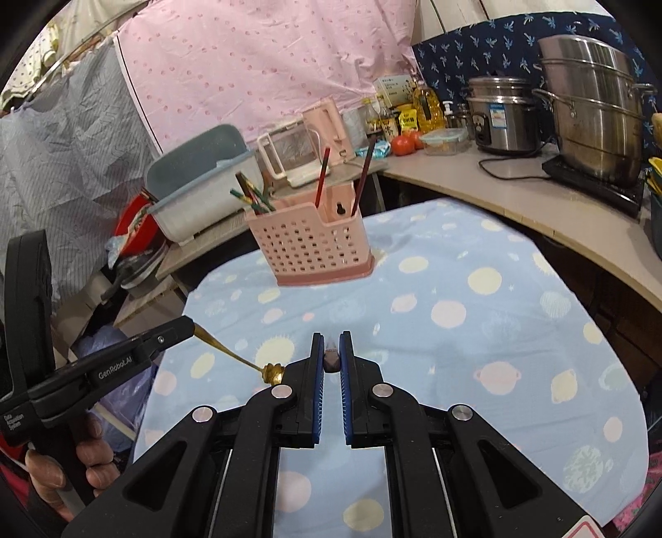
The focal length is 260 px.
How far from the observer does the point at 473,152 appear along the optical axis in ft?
2.30

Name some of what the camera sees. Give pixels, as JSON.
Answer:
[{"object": "gold spoon", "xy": [271, 373]}]

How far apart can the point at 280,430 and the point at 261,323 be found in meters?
0.37

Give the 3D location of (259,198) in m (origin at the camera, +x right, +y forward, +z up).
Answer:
(-0.116, 0.382, 0.128)

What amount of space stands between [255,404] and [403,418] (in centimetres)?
4.4

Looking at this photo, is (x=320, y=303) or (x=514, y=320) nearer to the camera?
(x=514, y=320)

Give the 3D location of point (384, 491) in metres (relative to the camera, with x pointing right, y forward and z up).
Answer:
(0.045, 0.166, -0.189)

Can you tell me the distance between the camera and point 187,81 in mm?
661

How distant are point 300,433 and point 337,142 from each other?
37.75 inches

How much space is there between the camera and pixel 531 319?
245mm

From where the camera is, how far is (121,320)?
723 mm

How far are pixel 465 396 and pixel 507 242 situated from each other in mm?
295

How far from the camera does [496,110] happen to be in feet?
1.69

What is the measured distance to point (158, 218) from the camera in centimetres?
67.9

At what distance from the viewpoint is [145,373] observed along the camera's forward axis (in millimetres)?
840

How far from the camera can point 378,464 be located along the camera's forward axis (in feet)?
0.62

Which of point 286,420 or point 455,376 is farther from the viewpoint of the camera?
point 455,376

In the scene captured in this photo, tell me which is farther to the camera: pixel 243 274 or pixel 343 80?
pixel 343 80
